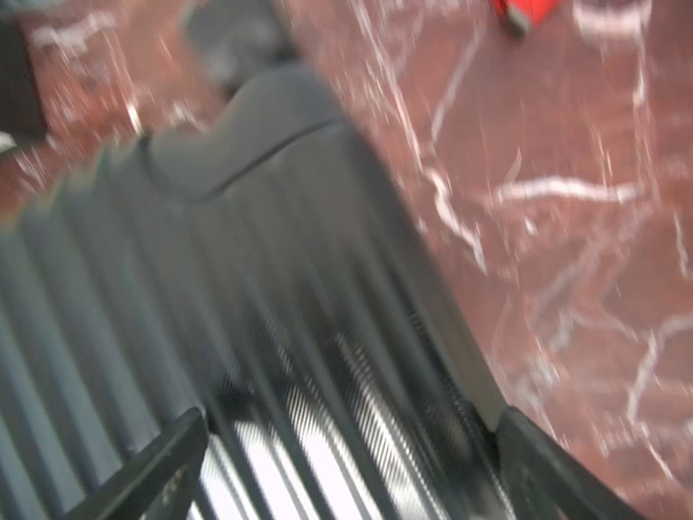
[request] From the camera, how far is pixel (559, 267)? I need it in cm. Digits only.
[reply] 29
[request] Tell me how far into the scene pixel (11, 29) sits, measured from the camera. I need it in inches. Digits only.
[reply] 15
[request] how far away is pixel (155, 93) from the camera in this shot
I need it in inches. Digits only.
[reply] 14
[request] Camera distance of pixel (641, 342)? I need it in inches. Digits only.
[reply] 11
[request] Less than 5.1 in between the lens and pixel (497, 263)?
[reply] no
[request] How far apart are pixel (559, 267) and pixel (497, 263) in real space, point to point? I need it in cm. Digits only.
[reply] 6
